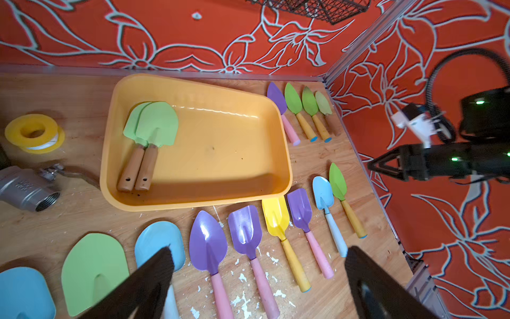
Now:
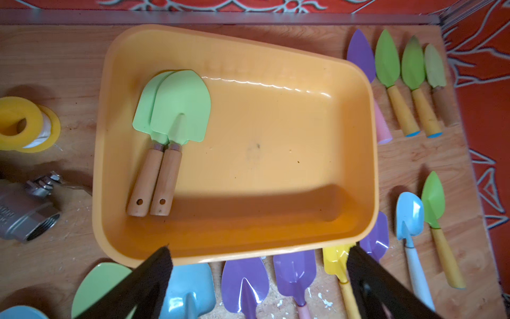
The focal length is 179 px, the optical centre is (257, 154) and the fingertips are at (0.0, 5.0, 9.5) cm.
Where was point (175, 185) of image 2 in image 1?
[153, 171]
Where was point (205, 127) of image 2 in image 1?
[175, 136]
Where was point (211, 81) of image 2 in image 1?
[178, 108]
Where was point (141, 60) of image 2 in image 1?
[131, 95]
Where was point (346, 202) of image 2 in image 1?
[276, 182]
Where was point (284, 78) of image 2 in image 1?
[227, 106]
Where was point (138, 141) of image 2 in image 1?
[126, 144]
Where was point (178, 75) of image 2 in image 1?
[155, 104]
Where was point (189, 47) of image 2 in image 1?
[164, 87]
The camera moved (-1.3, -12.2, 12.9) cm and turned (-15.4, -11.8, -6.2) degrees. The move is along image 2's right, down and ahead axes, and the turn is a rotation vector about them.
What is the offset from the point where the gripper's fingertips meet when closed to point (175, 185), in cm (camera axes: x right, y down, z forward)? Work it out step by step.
In image 1: (153, 171)
Lens distortion: small
Without the rotation = (153, 171) rotated by (15.4, 11.8, 6.2) degrees = (198, 114)
Parallax in y = 114 - 185 = -71 px
Pixels from centre = 114 - 154 = -40 px
Depth = (focal length * move down - pixels from centre * move ahead) / parallax = (179 * (-12.2) - (-40) * 12.9) / (-71) = (-2183.8 - (-516)) / (-71) = -1667.8 / (-71) = 23.5 cm
Right of the camera: about -10.8 cm
Down from the camera: about 3.8 cm
Offset = (right, down, depth) - fingertips = (-10.8, 3.8, 23.5) - (0.0, 5.0, 9.5) = (-10.8, -1.2, 14.0) cm
Between the fingers? no
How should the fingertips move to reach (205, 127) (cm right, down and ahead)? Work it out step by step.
In image 1: (175, 136)
Lens distortion: small
Without the rotation = (175, 136) rotated by (15.4, 11.8, 6.2) degrees = (217, 81)
Parallax in y = 81 - 127 = -46 px
Pixels from centre = 81 - 154 = -73 px
Depth = (focal length * move down - pixels from centre * move ahead) / parallax = (179 * (-12.2) - (-73) * 12.9) / (-46) = (-2183.8 - (-941.7)) / (-46) = -1242.1 / (-46) = 27.0 cm
Right of the camera: about -7.8 cm
Down from the camera: about -3.8 cm
Offset = (right, down, depth) - fingertips = (-7.8, -3.8, 27.0) - (0.0, 5.0, 9.5) = (-7.8, -8.8, 17.5) cm
Between the fingers? no
